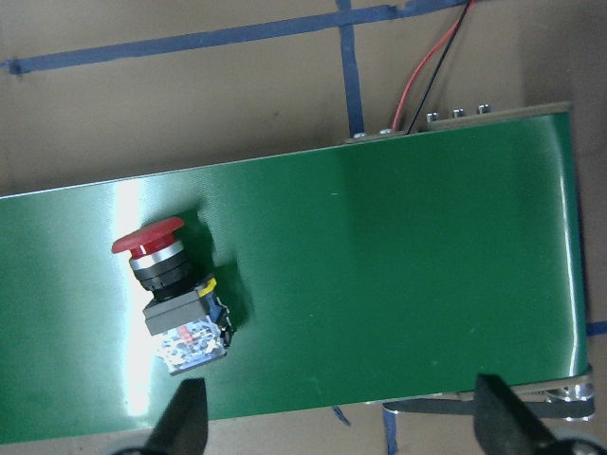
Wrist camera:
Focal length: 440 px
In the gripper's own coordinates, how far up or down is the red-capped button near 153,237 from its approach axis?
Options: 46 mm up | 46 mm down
46 mm up
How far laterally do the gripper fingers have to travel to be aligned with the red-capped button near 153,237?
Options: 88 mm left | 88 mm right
88 mm left
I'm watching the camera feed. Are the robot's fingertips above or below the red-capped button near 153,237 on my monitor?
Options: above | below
below
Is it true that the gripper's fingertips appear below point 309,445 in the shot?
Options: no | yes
no
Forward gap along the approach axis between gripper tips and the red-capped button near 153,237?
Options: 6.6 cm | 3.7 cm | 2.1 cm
6.6 cm
